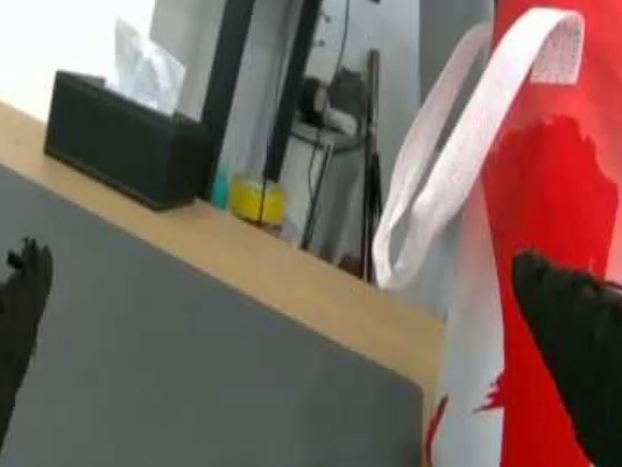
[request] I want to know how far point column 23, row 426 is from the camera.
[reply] 34.3 cm.
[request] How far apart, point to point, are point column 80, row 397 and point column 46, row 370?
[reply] 3.3 cm.
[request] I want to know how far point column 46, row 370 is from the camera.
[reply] 39.5 cm.
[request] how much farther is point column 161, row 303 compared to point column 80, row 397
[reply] 16.0 cm.
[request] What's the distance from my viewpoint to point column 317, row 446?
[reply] 45.9 cm.
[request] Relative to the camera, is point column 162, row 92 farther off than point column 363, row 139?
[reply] No.
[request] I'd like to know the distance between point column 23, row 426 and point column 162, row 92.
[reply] 54.8 cm.
